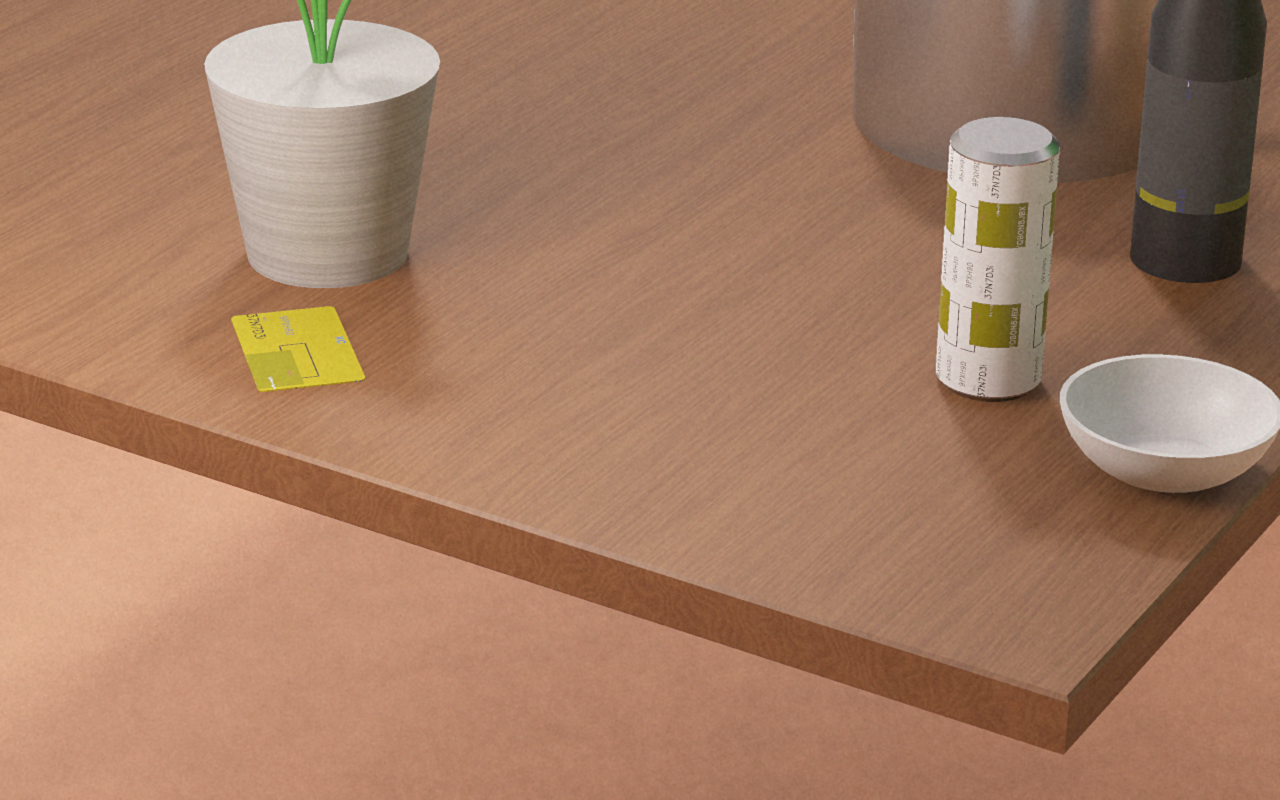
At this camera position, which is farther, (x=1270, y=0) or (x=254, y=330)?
(x=1270, y=0)

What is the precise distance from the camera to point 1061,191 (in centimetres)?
196.1

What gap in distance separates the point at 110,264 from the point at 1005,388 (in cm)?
48.5

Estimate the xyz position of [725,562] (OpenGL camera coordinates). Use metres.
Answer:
(0.039, -0.074, -1.588)

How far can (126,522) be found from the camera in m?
2.849

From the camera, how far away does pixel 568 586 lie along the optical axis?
1615mm

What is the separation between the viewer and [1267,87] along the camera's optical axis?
2102mm

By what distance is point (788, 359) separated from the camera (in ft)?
5.809

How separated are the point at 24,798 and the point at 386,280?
31.42 inches

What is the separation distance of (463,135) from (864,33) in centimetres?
23.8

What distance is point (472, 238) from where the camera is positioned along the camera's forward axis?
189.3 cm

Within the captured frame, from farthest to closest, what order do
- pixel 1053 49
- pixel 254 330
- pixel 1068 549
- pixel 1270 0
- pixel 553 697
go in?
1. pixel 553 697
2. pixel 1270 0
3. pixel 1053 49
4. pixel 254 330
5. pixel 1068 549

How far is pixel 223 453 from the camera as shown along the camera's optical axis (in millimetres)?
1698

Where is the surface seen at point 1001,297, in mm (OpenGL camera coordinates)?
(176, 50, -1701)

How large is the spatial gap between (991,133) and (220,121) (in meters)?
0.406

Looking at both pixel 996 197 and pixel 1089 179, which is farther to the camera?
pixel 1089 179

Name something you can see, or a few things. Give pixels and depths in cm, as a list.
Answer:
- card [297, 349]: 177.0 cm

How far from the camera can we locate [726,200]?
6.375 ft
